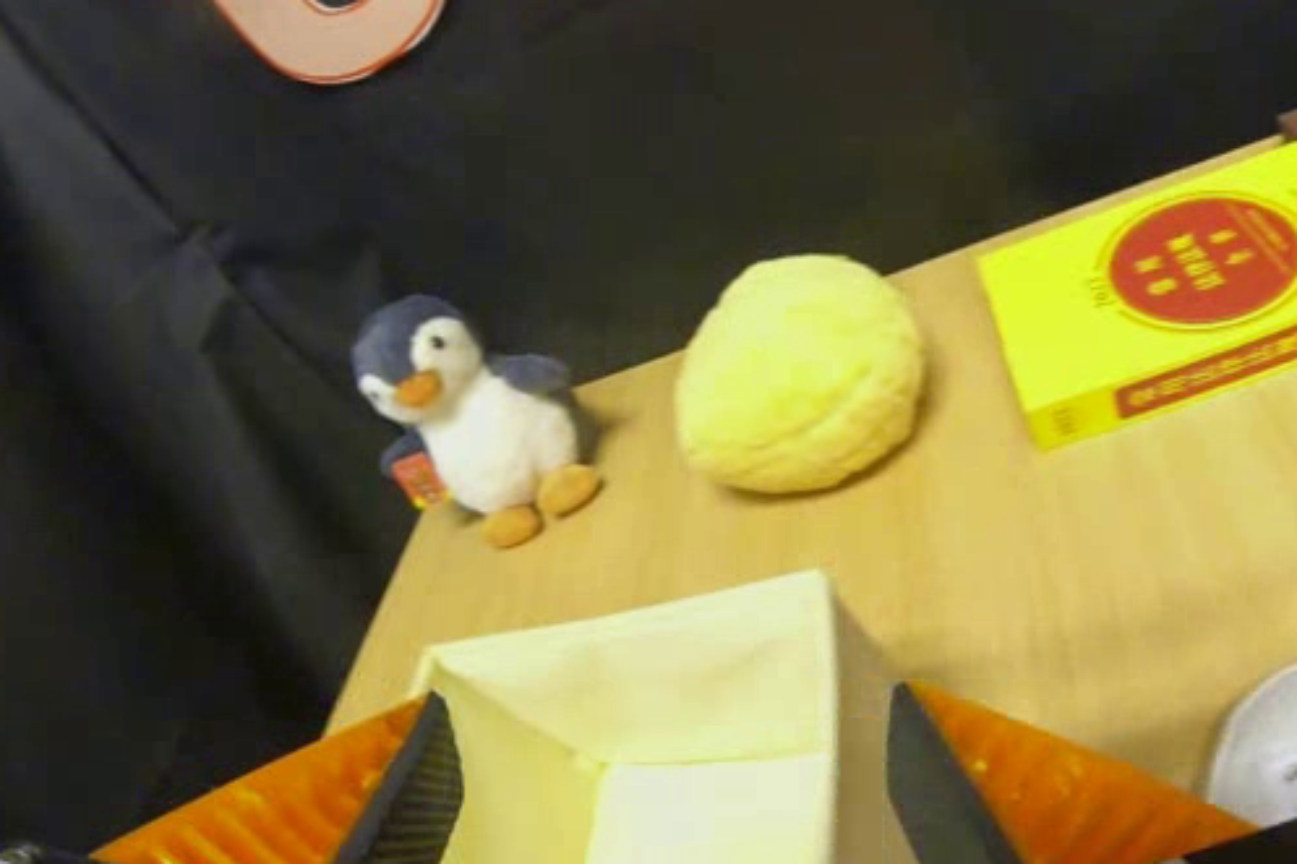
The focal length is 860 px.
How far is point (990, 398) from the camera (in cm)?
52.4
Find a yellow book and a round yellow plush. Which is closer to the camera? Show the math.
Yellow book: pixel (1240, 267), depth ~ 42.9 cm
Round yellow plush: pixel (799, 366), depth ~ 49.1 cm
Comparison: 42.9 < 49.1
Closer: yellow book
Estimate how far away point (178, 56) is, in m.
0.790
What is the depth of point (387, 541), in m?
1.078
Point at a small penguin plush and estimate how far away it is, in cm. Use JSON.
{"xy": [476, 405], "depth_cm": 63.5}
